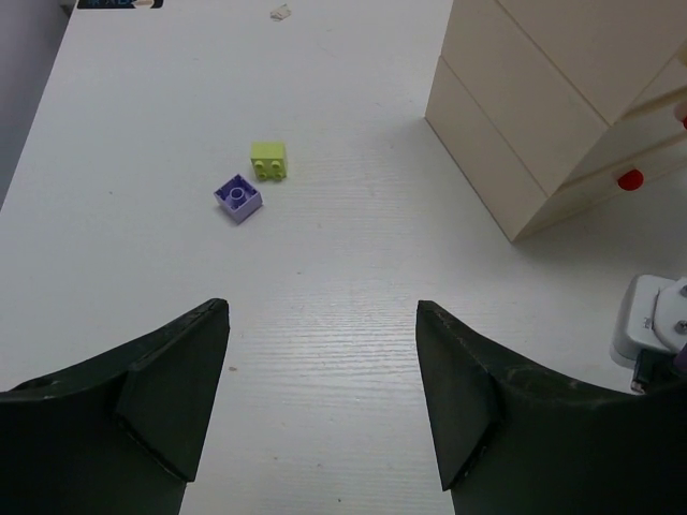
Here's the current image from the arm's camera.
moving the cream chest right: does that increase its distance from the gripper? Yes.
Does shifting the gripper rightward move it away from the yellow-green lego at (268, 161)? Yes.
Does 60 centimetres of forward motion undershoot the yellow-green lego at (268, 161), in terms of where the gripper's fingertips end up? No.
